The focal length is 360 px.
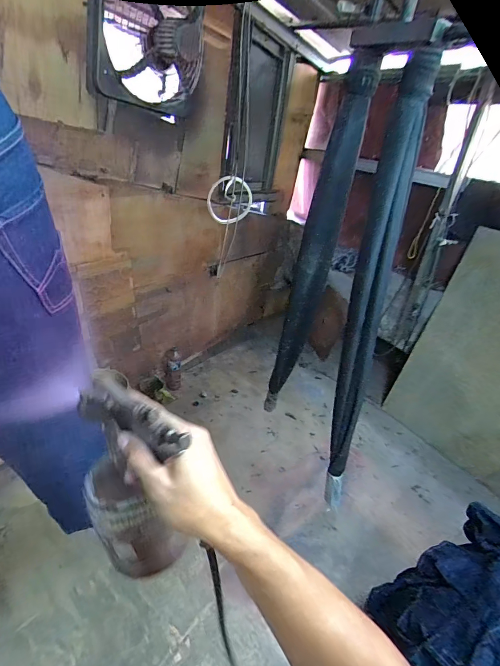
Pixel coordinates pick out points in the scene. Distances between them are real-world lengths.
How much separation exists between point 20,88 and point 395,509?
7.804 feet

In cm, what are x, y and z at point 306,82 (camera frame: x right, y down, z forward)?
(37.1, -164.1, 233.2)

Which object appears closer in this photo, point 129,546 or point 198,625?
point 129,546

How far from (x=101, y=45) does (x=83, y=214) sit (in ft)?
2.129

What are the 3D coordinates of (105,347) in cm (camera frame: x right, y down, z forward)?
(-87.9, 9.0, 216.5)

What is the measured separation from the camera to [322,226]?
1109 millimetres

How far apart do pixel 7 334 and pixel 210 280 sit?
7.694 feet

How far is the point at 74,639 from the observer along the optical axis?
4.044 feet

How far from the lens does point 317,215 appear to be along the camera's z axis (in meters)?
1.123

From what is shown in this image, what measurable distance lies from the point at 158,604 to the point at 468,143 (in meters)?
2.151

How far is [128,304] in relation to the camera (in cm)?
215.0

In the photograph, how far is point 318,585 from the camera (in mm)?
325

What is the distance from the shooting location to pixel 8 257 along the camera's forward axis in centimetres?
32.1

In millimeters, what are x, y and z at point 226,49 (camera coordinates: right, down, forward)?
(-116, -1414, 1776)

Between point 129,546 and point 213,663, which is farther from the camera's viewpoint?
point 213,663

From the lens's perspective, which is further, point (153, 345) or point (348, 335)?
point (153, 345)

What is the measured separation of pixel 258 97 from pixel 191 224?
31.76 inches

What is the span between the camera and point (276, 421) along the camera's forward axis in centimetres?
236.3

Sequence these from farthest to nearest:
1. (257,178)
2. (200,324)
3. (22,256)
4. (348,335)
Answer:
(200,324)
(257,178)
(348,335)
(22,256)

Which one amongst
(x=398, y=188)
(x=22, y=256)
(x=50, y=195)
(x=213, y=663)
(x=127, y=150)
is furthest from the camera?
(x=127, y=150)

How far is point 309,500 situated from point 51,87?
2079 mm

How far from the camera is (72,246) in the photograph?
1718 millimetres

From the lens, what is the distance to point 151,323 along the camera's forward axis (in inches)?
95.46
